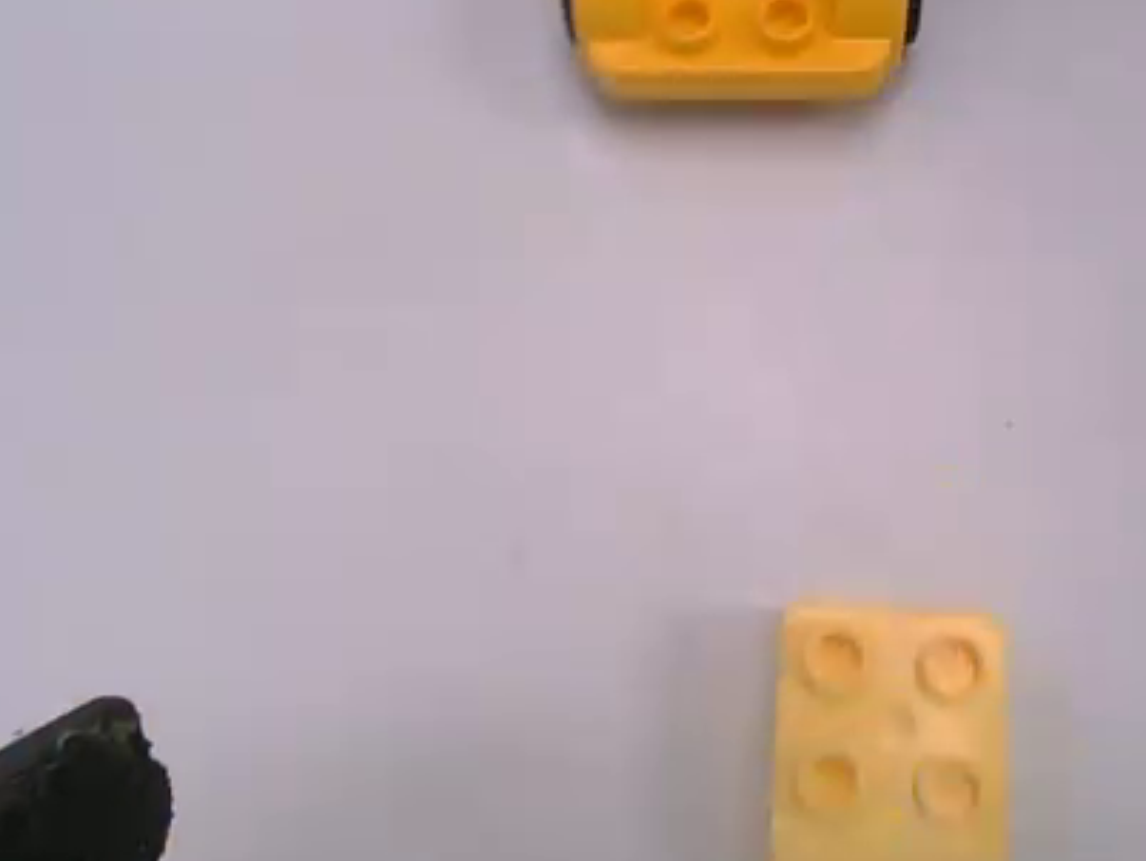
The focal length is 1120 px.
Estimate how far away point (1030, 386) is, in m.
0.187
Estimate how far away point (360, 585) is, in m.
0.186
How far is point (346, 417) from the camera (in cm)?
19.5
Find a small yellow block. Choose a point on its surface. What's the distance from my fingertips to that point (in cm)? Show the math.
Where the fingertips would meet: at (691, 765), depth ≈ 9.5 cm
Small yellow block: at (893, 762), depth ≈ 15.4 cm
Forward = object depth − fingertip depth = 15.4 − 9.5 = 5.9 cm
Right of the fingertips ≈ 2.8 cm
Down from the fingertips ≈ 2.1 cm
Total distance = √(forward² + right² + down²) = √(5.9² + 2.8² + 2.1²) = 6.9 cm
